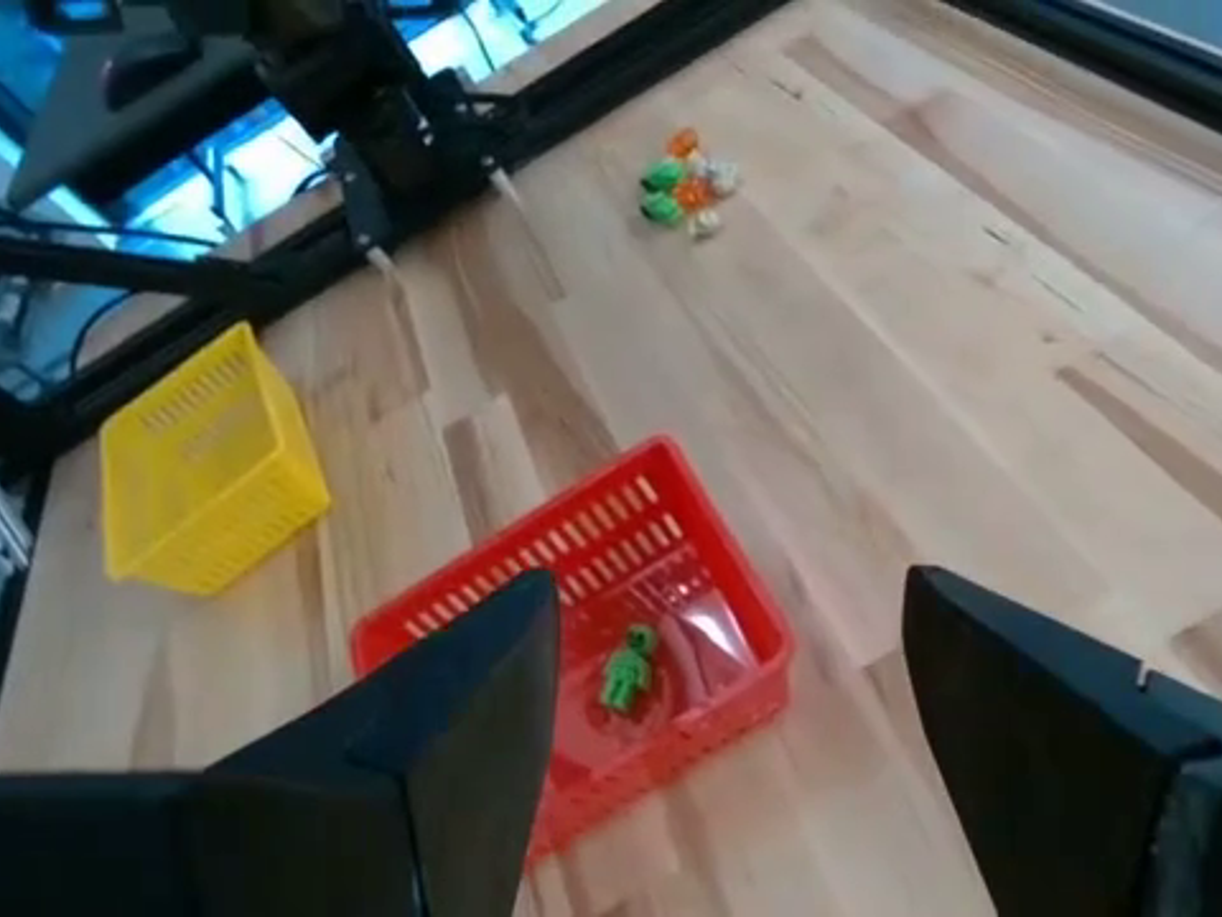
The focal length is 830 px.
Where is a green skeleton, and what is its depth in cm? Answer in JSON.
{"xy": [627, 683], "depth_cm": 31.5}
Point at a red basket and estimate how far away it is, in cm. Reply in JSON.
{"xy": [637, 548], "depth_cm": 35.1}
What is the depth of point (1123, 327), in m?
0.34
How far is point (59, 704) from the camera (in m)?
0.46
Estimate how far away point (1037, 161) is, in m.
0.41
